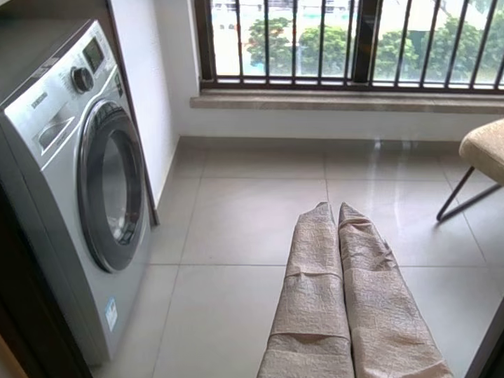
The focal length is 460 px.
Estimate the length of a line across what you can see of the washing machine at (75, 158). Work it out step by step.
Actual size ≈ 83.8 cm
Edges: (11, 20), (137, 289)
Apparent size = √((137 − 11)² + (289 − 20)²) = 297 px
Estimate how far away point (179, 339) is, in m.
1.48
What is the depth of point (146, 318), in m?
1.53
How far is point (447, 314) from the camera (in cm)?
161.5
